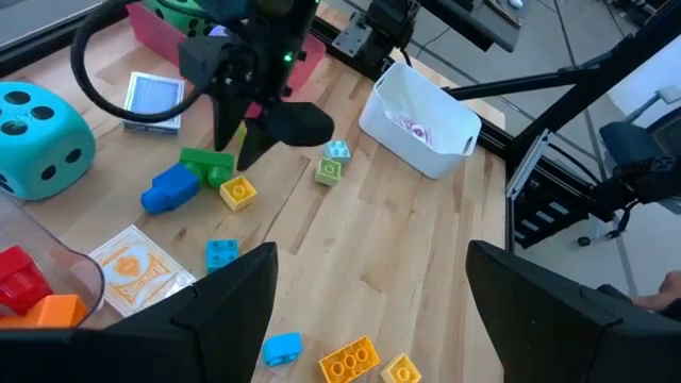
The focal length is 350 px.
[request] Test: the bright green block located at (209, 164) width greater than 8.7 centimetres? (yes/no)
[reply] No
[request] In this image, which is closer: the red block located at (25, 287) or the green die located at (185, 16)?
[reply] The red block is closer to the camera.
